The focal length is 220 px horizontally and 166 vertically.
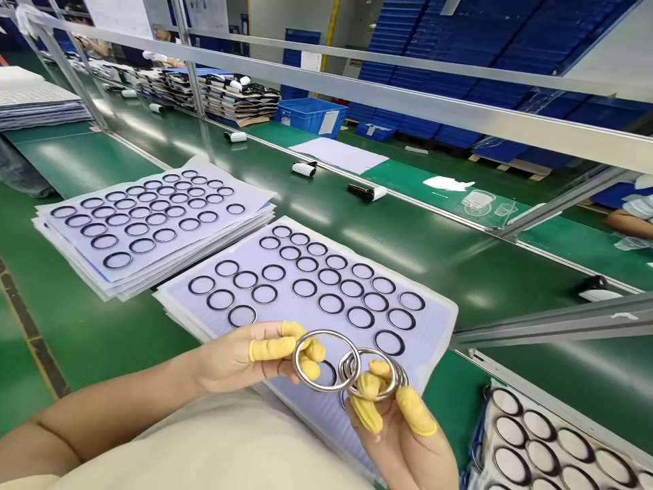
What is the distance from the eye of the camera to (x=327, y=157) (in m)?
1.258

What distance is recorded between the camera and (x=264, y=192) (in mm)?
673

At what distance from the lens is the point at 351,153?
134.4 centimetres

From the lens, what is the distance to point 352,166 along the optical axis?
1209mm

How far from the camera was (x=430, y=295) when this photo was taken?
551 millimetres

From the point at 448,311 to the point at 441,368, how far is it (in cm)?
20.4

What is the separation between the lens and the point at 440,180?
129.6 cm

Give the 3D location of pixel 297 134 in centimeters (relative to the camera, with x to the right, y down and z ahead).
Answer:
(-22.3, -108.0, 153.7)

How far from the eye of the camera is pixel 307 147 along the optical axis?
1.347 m

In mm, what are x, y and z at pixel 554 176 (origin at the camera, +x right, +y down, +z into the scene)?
(3469, -1455, 4164)

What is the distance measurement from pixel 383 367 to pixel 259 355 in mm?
118

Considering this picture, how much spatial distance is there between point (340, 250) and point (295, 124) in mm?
1594

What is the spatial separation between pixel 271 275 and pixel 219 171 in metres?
0.576

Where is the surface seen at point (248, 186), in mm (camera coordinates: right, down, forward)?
(-268, -269, 688)

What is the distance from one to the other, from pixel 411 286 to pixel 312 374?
42.7cm

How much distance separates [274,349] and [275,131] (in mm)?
1804

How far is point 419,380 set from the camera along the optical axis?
42.0cm

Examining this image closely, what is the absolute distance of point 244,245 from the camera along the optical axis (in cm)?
51.7
